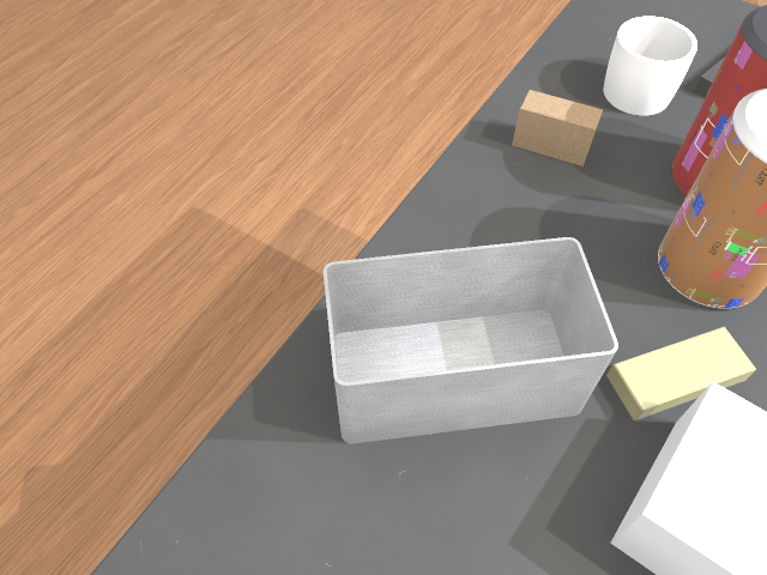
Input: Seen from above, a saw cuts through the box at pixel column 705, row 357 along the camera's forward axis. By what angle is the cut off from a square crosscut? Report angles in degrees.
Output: About 20°.
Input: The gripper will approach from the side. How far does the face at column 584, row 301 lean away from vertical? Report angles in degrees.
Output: About 0°.
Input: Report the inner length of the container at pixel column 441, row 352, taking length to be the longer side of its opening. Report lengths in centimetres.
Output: About 13 cm.
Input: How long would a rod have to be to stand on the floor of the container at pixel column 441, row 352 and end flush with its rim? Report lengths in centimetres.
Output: About 7 cm.
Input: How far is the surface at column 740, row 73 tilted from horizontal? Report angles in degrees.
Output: About 90°.
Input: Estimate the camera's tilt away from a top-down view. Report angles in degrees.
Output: About 34°.
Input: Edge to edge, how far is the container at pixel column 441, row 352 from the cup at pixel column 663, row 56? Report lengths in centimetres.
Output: About 20 cm.
